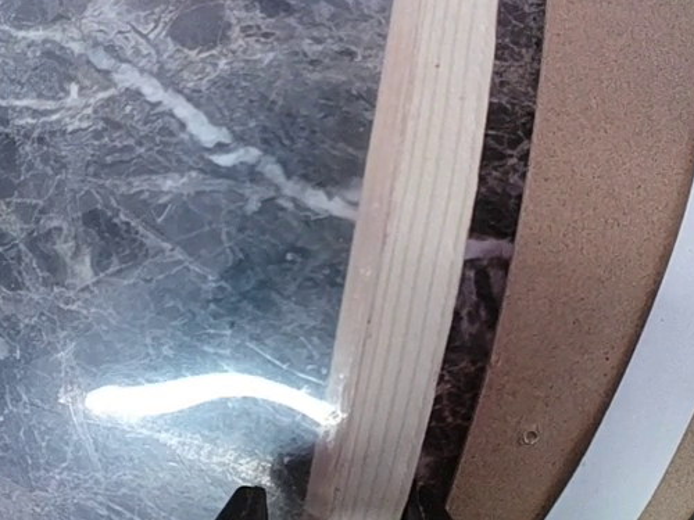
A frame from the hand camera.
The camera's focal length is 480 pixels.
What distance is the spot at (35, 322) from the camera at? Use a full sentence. The photo places the spot at (35, 322) at a depth of 11.0 centimetres.
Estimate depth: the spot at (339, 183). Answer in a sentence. The distance from the camera to the spot at (339, 183) comes out to 10.0 centimetres.
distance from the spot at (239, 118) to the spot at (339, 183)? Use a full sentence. The distance from the spot at (239, 118) to the spot at (339, 183) is 2.7 centimetres.
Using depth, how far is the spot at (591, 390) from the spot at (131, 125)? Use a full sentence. The real-world distance between the spot at (591, 390) and the spot at (131, 125) is approximately 12.3 centimetres.
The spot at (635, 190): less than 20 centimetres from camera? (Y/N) Y.
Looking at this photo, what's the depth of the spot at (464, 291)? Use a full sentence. Looking through the camera, the spot at (464, 291) is about 9.8 centimetres away.
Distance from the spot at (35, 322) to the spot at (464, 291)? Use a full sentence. The actual distance between the spot at (464, 291) and the spot at (35, 322) is close to 11.1 centimetres.
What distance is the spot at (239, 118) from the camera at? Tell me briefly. The depth of the spot at (239, 118) is 10.1 centimetres.
